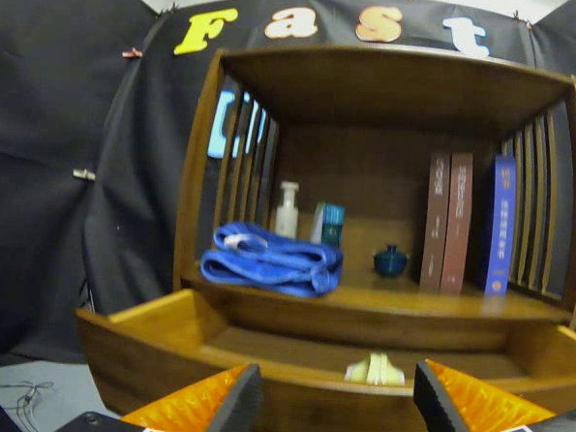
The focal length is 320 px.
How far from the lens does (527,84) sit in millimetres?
328

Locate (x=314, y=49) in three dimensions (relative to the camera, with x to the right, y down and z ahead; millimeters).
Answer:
(25, -264, 383)

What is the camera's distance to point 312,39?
3.579 ft

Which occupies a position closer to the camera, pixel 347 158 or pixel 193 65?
pixel 347 158

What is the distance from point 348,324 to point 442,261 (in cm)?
20.1

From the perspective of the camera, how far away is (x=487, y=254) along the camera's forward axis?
0.456 meters

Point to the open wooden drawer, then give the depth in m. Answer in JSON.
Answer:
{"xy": [311, 411], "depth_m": 0.173}

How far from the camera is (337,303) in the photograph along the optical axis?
35.3 centimetres

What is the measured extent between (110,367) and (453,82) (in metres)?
0.601

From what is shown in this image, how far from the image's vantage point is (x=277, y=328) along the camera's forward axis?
49.0 centimetres

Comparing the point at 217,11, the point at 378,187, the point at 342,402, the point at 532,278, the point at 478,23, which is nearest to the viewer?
the point at 342,402

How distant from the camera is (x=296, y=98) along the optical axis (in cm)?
56.4

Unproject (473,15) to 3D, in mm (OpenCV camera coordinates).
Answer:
(777, -1088, 978)

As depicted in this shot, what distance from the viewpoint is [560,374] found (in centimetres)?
22.0

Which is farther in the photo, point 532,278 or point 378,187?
point 378,187

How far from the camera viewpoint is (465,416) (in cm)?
7.1

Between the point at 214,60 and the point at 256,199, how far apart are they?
0.325 metres

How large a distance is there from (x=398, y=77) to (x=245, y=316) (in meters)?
0.500
